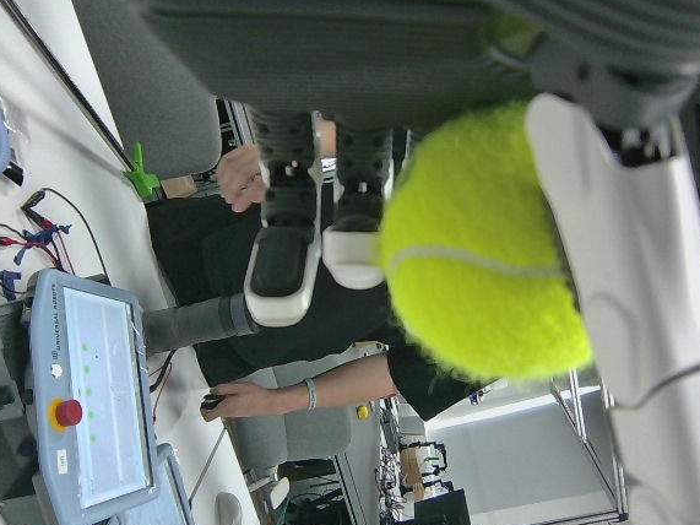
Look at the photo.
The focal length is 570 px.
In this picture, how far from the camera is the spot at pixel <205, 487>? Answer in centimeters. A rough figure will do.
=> About 115 centimeters.
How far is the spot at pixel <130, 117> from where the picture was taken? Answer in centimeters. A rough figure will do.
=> About 131 centimeters.
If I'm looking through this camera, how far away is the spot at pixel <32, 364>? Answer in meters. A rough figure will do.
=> About 0.61 meters.
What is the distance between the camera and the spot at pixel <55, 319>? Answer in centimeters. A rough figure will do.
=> About 65 centimeters.
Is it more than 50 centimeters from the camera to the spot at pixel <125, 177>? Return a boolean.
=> True
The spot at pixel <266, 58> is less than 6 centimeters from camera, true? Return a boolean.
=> False
